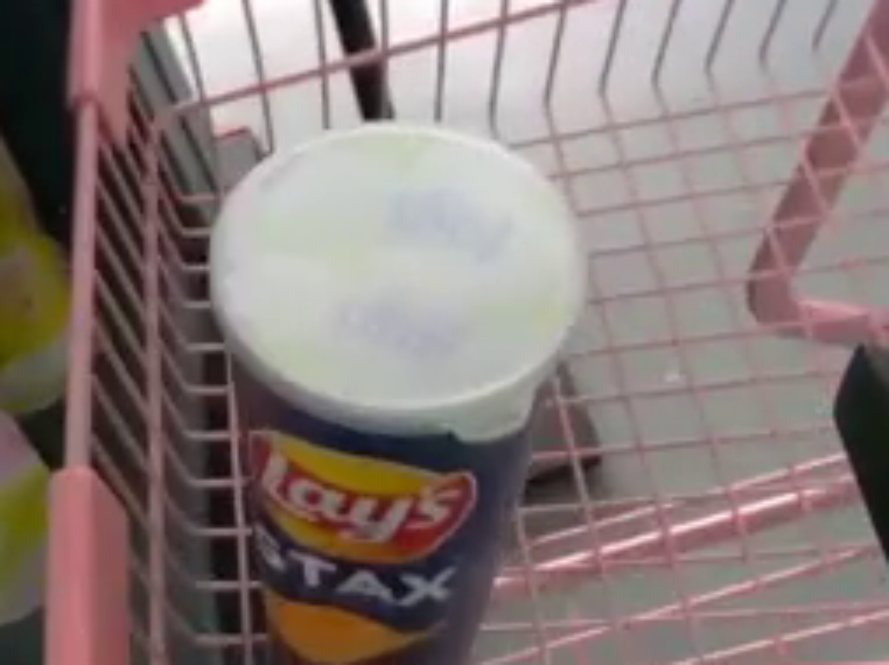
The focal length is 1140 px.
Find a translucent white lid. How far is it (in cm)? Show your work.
Pixel: (397, 267)
Edge pixels: (210, 259), (583, 296)
Span in pixels = √((583 - 210)² + (296 - 259)²) = 375 px
Real span ≈ 6.7 cm
Depth = focal length · real span / span in pixels = 1140 · 6.7 / 375 = 20.4 cm
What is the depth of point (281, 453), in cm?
21.9
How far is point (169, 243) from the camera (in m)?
0.43
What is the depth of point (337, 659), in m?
0.29
